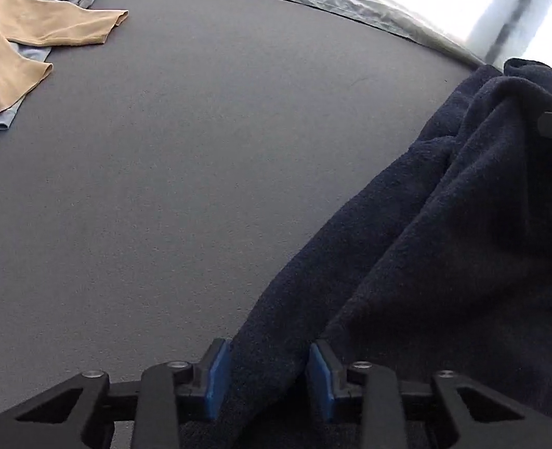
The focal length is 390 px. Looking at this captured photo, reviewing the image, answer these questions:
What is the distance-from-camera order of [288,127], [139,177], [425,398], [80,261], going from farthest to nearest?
[288,127] → [139,177] → [80,261] → [425,398]

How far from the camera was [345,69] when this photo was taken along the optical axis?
1.348ft

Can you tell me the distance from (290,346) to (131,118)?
24.3cm

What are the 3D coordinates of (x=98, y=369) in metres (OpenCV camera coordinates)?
(-0.105, 0.084, 0.200)

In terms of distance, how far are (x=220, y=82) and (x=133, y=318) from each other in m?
0.242

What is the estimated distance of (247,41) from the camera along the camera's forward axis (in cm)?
41.3

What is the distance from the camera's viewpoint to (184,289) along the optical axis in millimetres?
239

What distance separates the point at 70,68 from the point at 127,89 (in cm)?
8.3

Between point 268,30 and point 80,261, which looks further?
point 268,30

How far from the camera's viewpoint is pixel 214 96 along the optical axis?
1.137 ft

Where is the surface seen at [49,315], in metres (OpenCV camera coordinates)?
(-0.144, 0.055, 0.211)

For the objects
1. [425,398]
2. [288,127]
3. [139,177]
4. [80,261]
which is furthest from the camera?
[288,127]

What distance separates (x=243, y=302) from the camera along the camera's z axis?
24.1 centimetres

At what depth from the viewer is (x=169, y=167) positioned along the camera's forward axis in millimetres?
291

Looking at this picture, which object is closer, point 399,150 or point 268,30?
point 399,150

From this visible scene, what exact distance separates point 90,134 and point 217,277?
0.172m

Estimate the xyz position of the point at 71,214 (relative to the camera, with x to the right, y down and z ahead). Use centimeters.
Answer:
(-14.8, -0.9, 25.3)

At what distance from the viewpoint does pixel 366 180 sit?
31.8cm

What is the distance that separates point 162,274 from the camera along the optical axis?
24.1 centimetres

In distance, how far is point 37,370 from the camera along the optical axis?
0.626ft

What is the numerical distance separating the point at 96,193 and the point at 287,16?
35.7 cm

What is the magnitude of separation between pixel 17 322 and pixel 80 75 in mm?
260

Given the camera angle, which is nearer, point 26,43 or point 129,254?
point 129,254
